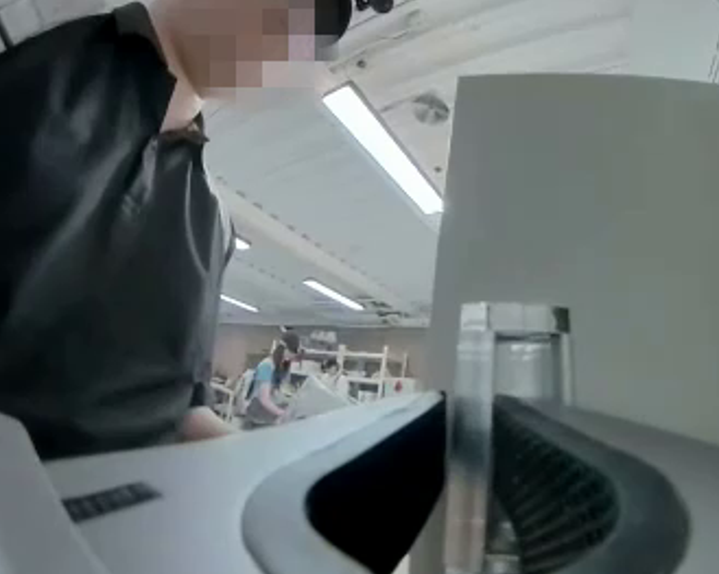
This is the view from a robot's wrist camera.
In camera coordinates, the spot at (320, 321) has a depth of 5.48 m.
A string stretched from the spot at (357, 254) to the spot at (551, 29) would measure 3.36 m.
A straight line from the spot at (527, 38) to the spot at (221, 149) would be 2.59 m long.
